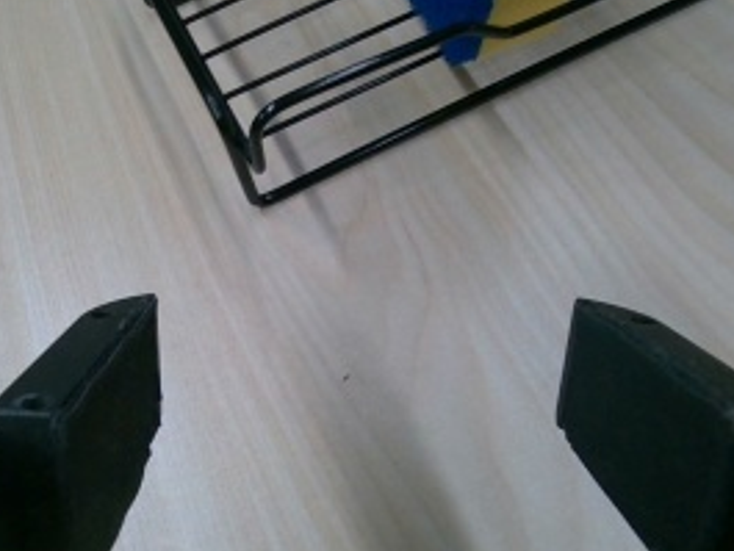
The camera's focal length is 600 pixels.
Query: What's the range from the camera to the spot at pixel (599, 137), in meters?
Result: Roughly 0.203 m
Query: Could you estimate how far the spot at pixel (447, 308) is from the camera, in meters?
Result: Roughly 0.179 m
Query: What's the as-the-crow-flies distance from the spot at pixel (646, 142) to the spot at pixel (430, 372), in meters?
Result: Roughly 0.103 m
